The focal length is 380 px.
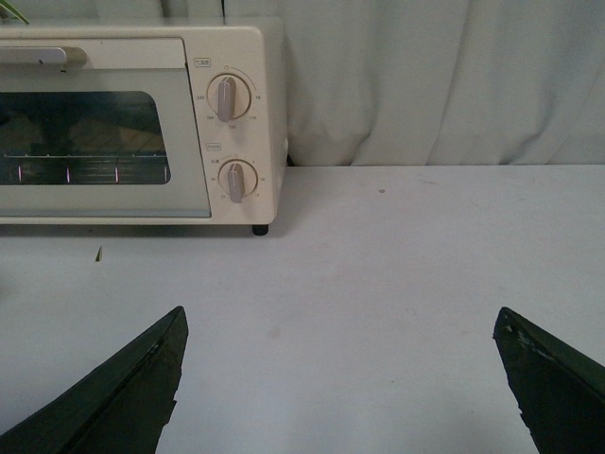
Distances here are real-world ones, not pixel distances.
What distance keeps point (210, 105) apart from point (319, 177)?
0.795 ft

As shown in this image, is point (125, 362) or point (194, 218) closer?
point (125, 362)

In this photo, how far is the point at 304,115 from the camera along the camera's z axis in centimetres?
52.0

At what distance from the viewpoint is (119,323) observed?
300 mm

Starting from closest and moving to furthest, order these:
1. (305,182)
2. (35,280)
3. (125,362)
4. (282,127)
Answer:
(125,362), (35,280), (282,127), (305,182)

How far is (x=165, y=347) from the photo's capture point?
84 mm

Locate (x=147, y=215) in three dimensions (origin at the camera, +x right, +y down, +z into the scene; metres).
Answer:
(-0.153, -0.016, 0.370)

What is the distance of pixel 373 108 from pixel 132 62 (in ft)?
1.053

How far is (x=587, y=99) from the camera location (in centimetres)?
51.2

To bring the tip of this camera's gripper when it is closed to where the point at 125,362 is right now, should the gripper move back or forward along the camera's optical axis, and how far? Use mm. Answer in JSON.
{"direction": "back", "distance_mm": 25}

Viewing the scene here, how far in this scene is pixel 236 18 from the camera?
15.63 inches

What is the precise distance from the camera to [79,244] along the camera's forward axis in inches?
15.51

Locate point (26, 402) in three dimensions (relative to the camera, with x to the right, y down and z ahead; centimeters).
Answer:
(-17.9, 11.1, 24.2)

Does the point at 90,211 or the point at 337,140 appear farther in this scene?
the point at 337,140

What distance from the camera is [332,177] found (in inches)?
20.95

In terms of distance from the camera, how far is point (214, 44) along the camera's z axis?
0.289 m

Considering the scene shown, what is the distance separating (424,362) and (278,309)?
12.1 centimetres

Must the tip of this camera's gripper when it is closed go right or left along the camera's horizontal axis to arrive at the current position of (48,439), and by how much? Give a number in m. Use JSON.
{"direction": "left", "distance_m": 0.047}

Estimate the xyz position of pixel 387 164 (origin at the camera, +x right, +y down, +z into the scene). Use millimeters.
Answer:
(126, -101, 566)

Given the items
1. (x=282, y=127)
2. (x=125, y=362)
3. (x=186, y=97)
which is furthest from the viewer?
(x=282, y=127)

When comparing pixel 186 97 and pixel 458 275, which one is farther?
pixel 458 275

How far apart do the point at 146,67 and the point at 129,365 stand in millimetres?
288

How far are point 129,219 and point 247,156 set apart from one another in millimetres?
138

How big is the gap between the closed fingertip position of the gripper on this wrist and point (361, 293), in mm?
237

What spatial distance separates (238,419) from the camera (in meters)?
0.233

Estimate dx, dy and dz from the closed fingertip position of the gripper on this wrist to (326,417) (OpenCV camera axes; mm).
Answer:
(7, 94, 133)

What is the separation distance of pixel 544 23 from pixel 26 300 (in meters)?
0.638
